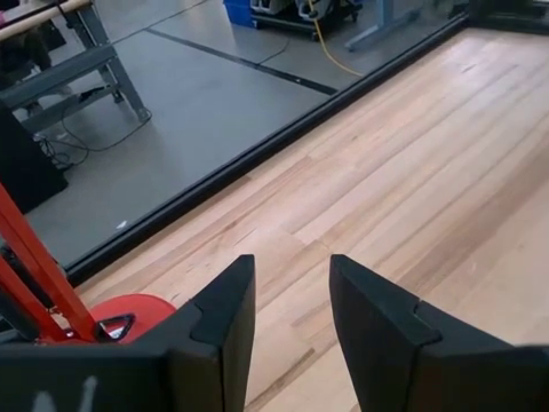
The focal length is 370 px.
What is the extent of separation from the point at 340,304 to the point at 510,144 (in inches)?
16.77

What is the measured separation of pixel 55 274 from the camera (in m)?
0.210

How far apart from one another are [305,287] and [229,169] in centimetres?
20.5

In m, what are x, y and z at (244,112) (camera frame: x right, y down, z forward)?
(-0.207, -0.626, 2.493)

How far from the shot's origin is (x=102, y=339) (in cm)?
26.9

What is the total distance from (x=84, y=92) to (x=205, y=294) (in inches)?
127.61

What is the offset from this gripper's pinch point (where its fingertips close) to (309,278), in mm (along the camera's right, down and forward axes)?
(27, 50, 247)

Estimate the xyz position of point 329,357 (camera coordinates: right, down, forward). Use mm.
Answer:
(44, 122, 297)

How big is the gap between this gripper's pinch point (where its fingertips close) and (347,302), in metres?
0.023

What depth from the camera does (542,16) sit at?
1.968 ft

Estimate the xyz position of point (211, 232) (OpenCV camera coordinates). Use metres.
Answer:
(-0.075, 0.032, 0.433)

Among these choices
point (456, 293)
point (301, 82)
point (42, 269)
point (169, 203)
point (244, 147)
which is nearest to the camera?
point (42, 269)

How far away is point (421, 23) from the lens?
293.9 centimetres

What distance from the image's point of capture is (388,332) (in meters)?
0.069

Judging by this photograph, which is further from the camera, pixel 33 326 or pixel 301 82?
pixel 301 82

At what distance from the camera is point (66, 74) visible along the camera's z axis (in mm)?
2308

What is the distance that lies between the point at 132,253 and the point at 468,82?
1.694 ft

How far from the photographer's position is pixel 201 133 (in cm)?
241.6

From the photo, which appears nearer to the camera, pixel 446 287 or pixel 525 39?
pixel 446 287

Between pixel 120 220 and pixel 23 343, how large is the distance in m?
1.716

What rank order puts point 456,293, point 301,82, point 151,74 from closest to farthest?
point 456,293, point 301,82, point 151,74

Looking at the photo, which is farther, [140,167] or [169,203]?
[140,167]

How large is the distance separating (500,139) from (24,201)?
2.446 meters

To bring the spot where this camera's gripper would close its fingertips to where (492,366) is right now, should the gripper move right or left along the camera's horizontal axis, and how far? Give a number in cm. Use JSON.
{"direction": "right", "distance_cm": 1.9}

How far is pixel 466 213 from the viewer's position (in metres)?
0.371

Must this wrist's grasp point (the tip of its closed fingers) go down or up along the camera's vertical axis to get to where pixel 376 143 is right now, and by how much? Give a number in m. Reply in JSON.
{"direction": "up", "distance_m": 0.101}

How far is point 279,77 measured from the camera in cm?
277.5
